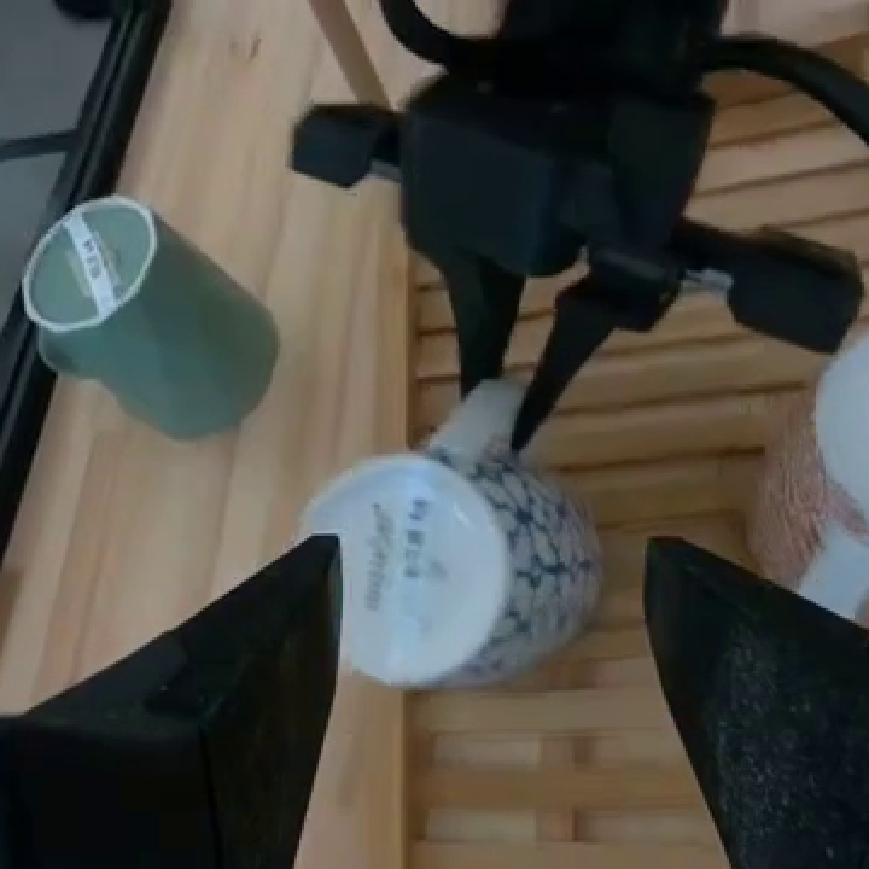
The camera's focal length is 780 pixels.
Sliding the green mug at x=158, y=329 straight sideways in the image until it meets the blue-patterned mug at x=469, y=546, which direction would it travel: right or left?
right
If a vertical line swept across the image from right to left, which would it hit last: the blue-patterned mug at x=469, y=546 or the green mug at x=158, y=329?
the green mug
Under the convention that brightness falls off with distance from the lens in a depth image, which object shows up more dimly, the blue-patterned mug at x=469, y=546 or the green mug at x=158, y=329?
the green mug
